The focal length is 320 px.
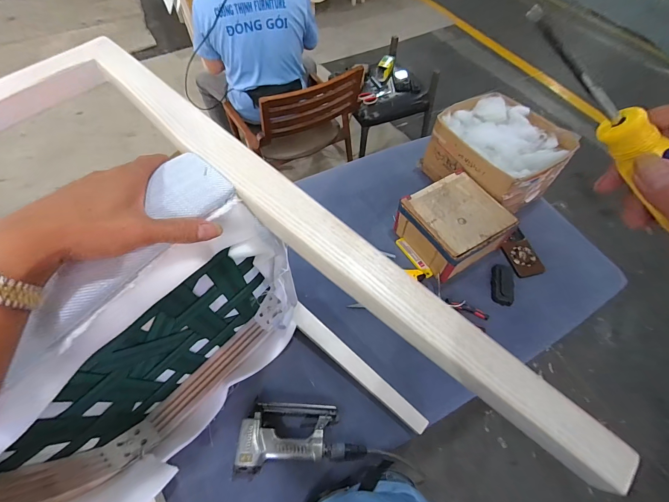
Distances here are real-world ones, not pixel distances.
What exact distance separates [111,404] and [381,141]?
204.4cm

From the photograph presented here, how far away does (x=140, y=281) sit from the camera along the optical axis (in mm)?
281

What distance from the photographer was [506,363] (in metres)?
0.241

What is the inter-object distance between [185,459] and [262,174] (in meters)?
0.632

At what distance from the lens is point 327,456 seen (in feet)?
2.079

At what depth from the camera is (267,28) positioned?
1.290 meters

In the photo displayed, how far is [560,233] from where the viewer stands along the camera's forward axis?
97.5cm

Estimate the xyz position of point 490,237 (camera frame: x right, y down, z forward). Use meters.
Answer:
(0.370, -0.031, 0.753)

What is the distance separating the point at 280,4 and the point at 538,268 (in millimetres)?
1334

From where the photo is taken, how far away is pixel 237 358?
714 mm

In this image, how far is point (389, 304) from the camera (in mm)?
256

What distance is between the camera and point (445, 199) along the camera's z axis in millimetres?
821

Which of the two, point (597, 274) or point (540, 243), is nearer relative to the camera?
point (597, 274)

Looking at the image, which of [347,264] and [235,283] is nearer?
[347,264]

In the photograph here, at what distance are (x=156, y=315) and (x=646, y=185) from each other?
0.520 m

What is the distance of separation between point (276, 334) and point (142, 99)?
0.536 m

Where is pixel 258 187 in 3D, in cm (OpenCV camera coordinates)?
(-7.3, -6.1, 30.2)

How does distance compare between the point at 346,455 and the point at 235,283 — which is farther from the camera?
the point at 346,455

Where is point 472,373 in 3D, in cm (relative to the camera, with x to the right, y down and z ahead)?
(10.4, 9.2, 23.8)

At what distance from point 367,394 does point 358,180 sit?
0.617 m

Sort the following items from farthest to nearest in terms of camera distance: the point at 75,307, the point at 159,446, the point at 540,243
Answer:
the point at 540,243 > the point at 159,446 > the point at 75,307

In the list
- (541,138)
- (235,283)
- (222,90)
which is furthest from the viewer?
(222,90)

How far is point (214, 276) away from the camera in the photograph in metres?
0.497
